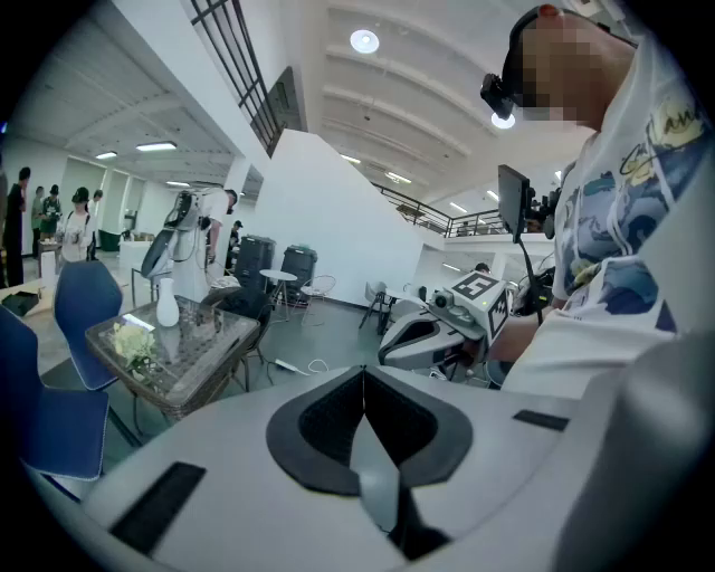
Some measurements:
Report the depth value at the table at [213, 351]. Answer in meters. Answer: 0.526 m
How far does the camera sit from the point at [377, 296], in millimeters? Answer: 2978 mm
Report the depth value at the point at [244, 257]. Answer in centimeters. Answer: 271.0 cm
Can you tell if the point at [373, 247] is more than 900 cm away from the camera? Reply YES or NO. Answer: NO
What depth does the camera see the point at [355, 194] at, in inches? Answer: 143.2 in
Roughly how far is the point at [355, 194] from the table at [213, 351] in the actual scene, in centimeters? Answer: 392.1 cm
